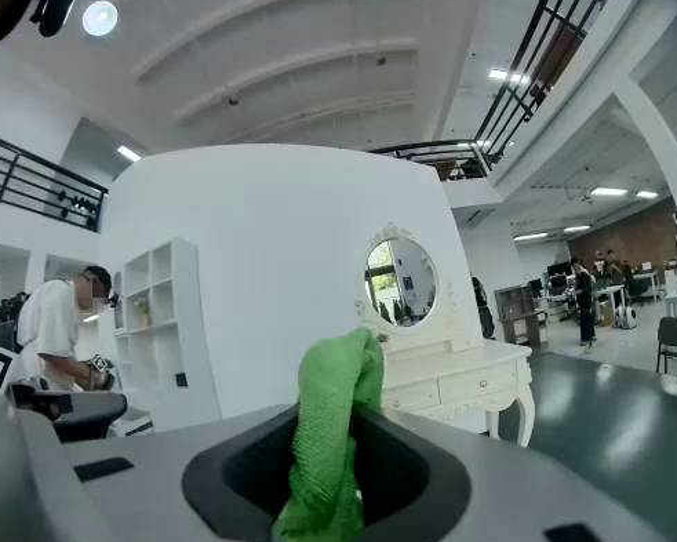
Q: In this image, is the cloth located at (328, 473) over 0.12 feet away from the camera?
A: Yes.
Q: Estimate how far from the lens pixel (222, 339) is. (Unit: feet)
A: Roughly 4.5 feet.
Q: If I'm looking through this camera, how far away is the dressing table located at (463, 379)? (Unit: feet)
A: Roughly 2.5 feet.
Q: Tell me if pixel (345, 255) is nearer to the camera than 2 feet.
A: No.
Q: What distance is pixel (222, 378) from the camera at? (Unit: feet)
A: Roughly 4.3 feet.
Q: Which of pixel (317, 459) and pixel (321, 108) is at the greater distance from the camera?
A: Pixel (321, 108).
Q: What's the distance to pixel (265, 337) from the camera position? (Unit: feet)
A: Roughly 4.4 feet.
Q: Could you estimate how far pixel (319, 122) is from the camera? (Unit: feet)
A: Roughly 15.5 feet.
